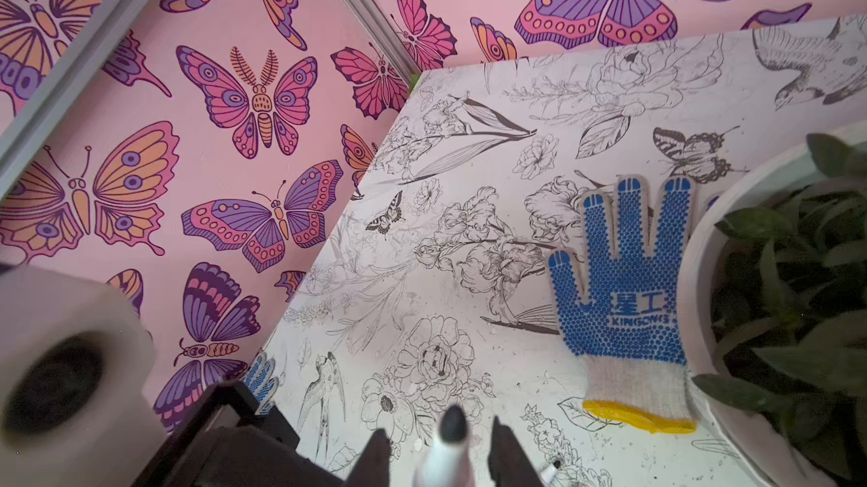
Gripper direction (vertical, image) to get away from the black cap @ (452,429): down.
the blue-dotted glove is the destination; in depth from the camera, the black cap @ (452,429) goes farther
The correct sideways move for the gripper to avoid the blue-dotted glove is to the left.
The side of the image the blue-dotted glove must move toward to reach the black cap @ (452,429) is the left.
